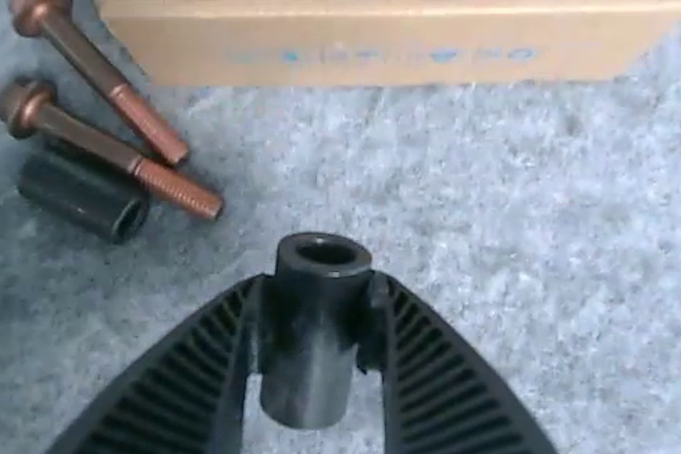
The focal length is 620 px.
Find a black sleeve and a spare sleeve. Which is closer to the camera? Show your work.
Black sleeve: at (313, 335), depth ≈ 11.8 cm
Spare sleeve: at (85, 196), depth ≈ 18.4 cm
Comparison: 11.8 < 18.4
Closer to the camera: black sleeve
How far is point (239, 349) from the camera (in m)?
0.104
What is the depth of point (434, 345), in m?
0.105
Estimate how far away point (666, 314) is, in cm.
19.0
